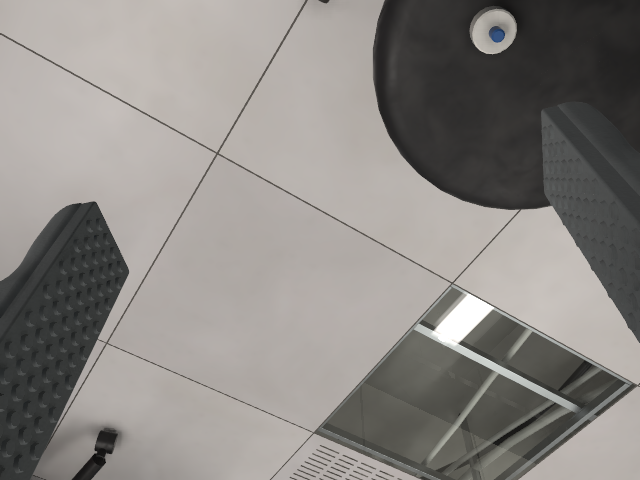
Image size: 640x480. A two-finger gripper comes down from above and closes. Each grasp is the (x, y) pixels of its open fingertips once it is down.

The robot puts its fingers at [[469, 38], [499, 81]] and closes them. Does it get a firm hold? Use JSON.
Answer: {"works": false, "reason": "finger_hits_object"}

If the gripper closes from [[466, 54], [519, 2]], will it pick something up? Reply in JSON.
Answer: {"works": true}

